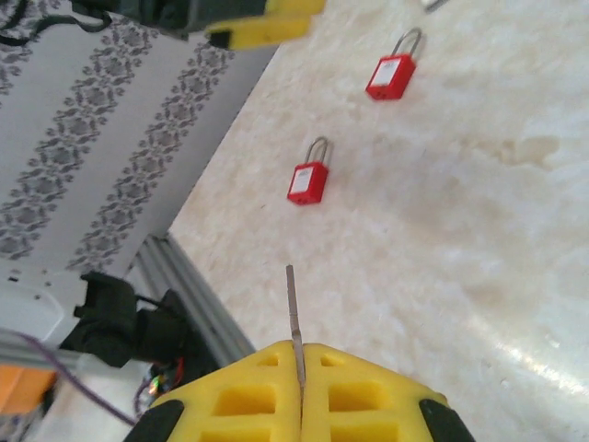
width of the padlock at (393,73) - 3.8 cm
